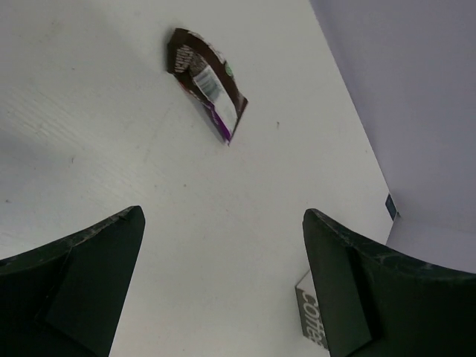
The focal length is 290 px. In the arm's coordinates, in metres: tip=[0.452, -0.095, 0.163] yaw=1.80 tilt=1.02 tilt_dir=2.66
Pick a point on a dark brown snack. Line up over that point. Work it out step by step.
Dark brown snack: pixel (201, 68)
Spot straight below the gripper: (103, 178)
Offset right in the image ~ 0.080 m
Offset up in the image ~ 0.095 m
Image right, in the arm's axes = (cos(yaw), sin(yaw)) = (cos(1.80), sin(1.80)) = (-0.227, 0.974)
Image up, in the arm's axes = (-sin(yaw), cos(yaw)) = (-0.974, -0.227)
Move = offset right * image right + offset up * image up = 0.080 * (-0.227, 0.974) + 0.095 * (-0.974, -0.227) = (-0.111, 0.056) m
Target = tip + move = (0.452, -0.095) + (-0.111, 0.056) = (0.341, -0.039) m
Distance to move = sqrt((-0.111)**2 + 0.056**2) = 0.124 m
Already lined up (within 0.02 m)? 0.124 >= 0.02, so no
